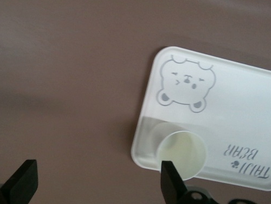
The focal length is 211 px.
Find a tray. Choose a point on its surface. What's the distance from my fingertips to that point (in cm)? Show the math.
Where the fingertips would meet: at (99, 171), depth ≈ 16.4 cm
Tray: at (240, 100), depth ≈ 38.1 cm
Forward = object depth - fingertip depth = 38.1 - 16.4 = 21.7 cm
Right of the fingertips ≈ 24.5 cm
Down from the fingertips ≈ -4.6 cm
Straight-line distance = √(forward² + right² + down²) = √(21.7² + 24.5² + (-4.6)²) = 33.0 cm
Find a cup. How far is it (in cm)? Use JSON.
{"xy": [181, 154], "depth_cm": 36.8}
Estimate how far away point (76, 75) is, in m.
0.36
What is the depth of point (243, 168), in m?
0.40
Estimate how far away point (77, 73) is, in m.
0.36
